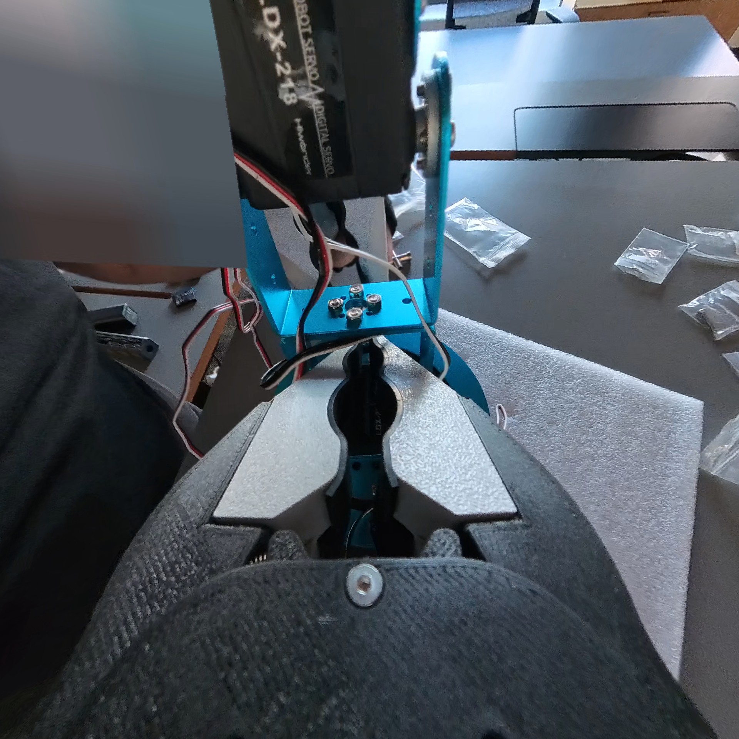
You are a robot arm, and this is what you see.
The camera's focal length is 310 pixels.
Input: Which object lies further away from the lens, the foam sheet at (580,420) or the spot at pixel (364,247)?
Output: The farther one is the foam sheet at (580,420).
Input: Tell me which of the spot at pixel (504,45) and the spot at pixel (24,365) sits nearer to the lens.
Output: That would be the spot at pixel (24,365).
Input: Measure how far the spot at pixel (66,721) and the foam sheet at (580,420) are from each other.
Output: My estimate is 10.7 in.
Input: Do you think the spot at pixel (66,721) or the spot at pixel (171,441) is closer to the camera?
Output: The spot at pixel (66,721), I think.
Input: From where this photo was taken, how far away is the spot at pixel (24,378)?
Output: The spot at pixel (24,378) sits about 7.0 in away.
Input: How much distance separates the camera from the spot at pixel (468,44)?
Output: Approximately 52.0 in.
